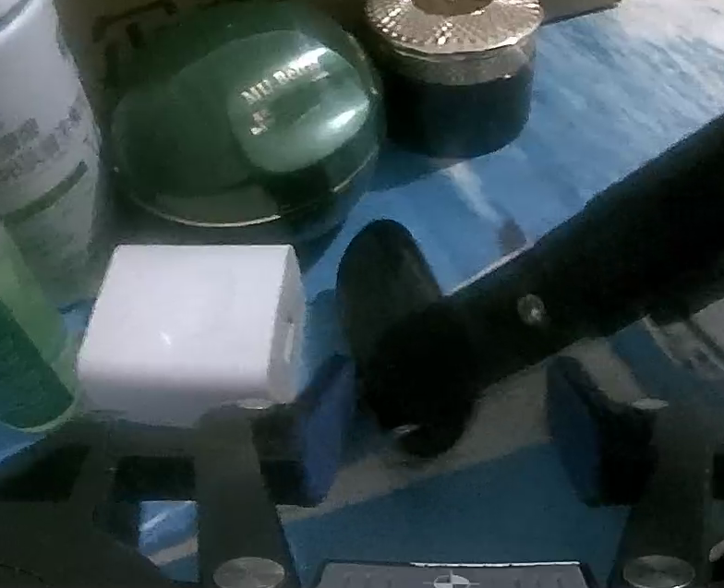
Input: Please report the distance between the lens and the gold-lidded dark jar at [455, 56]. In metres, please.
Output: about 0.198 metres
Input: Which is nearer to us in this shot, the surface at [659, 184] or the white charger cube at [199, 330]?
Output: the surface at [659, 184]
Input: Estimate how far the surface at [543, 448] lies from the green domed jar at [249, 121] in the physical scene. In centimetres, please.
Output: about 10.8 centimetres
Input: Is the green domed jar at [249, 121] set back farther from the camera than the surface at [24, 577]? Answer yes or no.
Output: yes
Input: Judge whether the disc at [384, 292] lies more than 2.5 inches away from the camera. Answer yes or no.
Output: yes
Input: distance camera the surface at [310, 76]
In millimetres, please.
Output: about 175 millimetres
